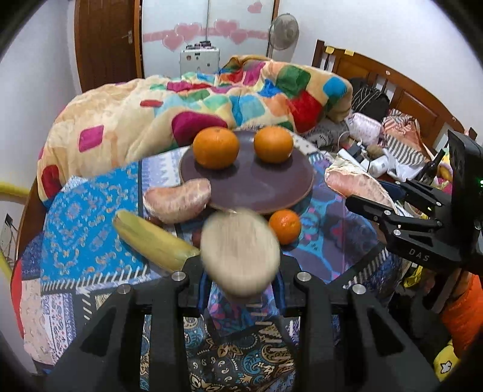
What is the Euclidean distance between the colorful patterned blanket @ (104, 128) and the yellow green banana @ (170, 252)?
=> ~19 inches
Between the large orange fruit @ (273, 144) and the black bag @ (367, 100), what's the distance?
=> ~40 inches
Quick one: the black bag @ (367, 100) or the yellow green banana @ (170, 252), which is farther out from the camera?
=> The black bag
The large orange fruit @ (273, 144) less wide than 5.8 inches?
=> Yes
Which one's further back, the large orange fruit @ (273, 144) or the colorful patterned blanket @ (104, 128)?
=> The colorful patterned blanket
